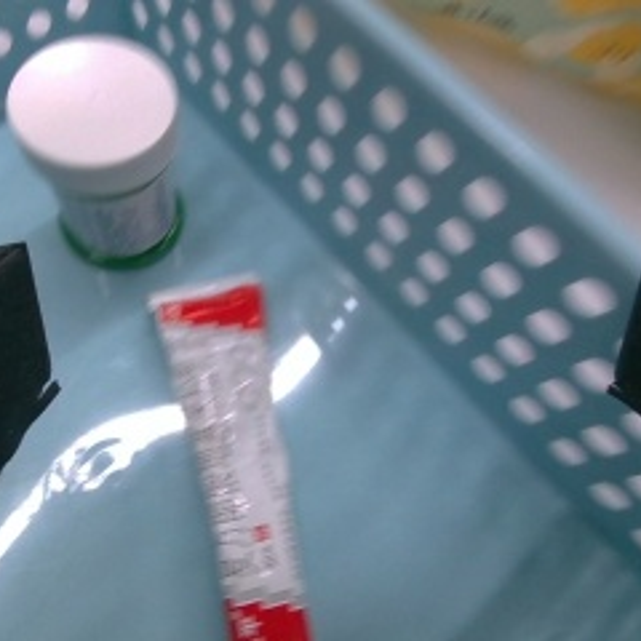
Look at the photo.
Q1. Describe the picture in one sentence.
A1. A white-capped container and a red and white tube-like packet lie in a blue plastic basket with holes in its side, with dark gripper fingers at the left and right edges.

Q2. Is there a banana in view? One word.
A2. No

Q3. In three-dimensional space, how far apart are the jar seen at column 100, row 140 and the tube seen at column 233, row 452? Use cm. Answer in a sentence.
A3. The jar seen at column 100, row 140 and the tube seen at column 233, row 452 are 8.5 cm apart.

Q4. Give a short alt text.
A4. A white-lidded jar and a red and white packet in a blue perforated basket.

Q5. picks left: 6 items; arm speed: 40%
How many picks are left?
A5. 6 items

